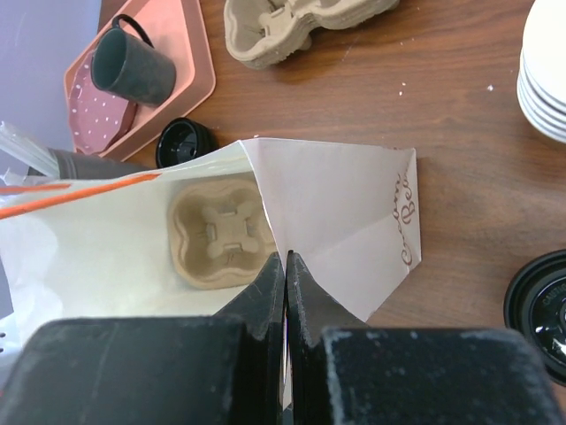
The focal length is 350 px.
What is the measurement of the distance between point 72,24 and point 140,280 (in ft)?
2.31

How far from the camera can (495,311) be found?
12.43 inches

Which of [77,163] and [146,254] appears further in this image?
[77,163]

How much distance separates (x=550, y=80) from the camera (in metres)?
0.17

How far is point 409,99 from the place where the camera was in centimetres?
36.5

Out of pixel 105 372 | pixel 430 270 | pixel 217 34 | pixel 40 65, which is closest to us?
pixel 105 372

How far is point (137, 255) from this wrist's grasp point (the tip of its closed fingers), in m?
0.16

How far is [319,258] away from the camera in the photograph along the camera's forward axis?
177 millimetres

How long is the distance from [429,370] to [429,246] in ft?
1.12

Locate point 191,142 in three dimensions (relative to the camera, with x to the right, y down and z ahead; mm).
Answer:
(-141, -107, 498)

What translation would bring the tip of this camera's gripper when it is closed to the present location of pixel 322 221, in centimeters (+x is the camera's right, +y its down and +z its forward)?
(1.8, -1.6, 3.2)

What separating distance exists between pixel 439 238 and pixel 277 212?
0.25 metres

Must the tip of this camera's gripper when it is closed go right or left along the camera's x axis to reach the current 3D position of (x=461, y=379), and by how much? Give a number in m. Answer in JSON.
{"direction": "right", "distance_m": 0.016}

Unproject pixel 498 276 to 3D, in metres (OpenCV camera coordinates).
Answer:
(0.191, 0.054, 0.316)

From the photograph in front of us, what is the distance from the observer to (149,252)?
0.852 feet

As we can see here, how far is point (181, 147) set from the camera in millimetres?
508

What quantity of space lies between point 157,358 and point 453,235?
1.149ft

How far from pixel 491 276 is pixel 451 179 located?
0.10m

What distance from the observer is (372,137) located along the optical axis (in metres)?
0.38

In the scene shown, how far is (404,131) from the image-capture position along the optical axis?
0.37m

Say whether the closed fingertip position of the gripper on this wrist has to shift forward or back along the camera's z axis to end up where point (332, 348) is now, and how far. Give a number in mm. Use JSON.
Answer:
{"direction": "back", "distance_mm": 117}

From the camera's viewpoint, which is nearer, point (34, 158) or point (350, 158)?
point (350, 158)

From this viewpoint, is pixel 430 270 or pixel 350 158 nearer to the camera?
pixel 350 158

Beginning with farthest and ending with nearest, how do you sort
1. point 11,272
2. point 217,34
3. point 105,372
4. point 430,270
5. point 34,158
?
point 217,34
point 34,158
point 430,270
point 11,272
point 105,372

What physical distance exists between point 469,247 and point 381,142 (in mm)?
140

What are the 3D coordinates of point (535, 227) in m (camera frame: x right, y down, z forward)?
(0.216, 0.009, 0.302)

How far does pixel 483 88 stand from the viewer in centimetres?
32.8
